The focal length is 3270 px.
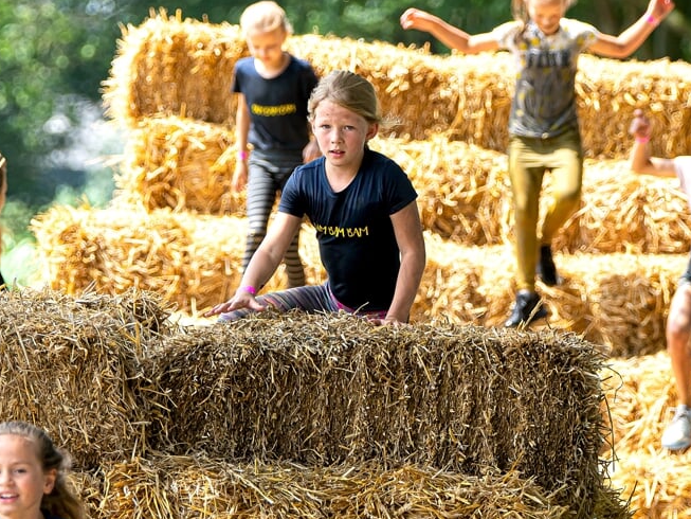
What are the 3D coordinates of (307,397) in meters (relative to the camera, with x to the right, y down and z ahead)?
(-0.12, 0.42, 10.06)

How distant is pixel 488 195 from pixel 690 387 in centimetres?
295

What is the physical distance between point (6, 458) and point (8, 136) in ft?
232

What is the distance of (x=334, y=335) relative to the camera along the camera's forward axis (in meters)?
10.1

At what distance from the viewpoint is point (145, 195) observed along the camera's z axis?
17.5 m

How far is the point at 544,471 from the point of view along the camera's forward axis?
10.1 metres

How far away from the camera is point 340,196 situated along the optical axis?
1145 cm

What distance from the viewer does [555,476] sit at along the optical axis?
1009 cm

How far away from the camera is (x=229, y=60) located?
18.2 metres

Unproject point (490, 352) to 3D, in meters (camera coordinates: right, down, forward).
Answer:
(0.45, 0.28, 10.03)

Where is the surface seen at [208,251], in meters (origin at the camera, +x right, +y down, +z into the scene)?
(-0.68, -0.04, 16.28)

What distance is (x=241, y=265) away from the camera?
1615 cm

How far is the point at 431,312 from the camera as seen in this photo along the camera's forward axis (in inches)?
637

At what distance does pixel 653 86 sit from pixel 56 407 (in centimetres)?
983

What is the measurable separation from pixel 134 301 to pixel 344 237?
1.57 meters

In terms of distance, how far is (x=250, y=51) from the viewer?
59.4 ft

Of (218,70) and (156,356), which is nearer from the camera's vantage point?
(156,356)

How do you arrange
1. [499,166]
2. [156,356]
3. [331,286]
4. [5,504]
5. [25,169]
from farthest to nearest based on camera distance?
1. [25,169]
2. [499,166]
3. [331,286]
4. [156,356]
5. [5,504]

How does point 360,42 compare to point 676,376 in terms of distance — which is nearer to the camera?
point 676,376

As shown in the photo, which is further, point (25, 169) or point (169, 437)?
point (25, 169)

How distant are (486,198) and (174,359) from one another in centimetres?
785

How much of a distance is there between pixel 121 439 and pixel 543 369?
4.55 ft

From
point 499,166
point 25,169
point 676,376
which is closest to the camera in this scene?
point 676,376
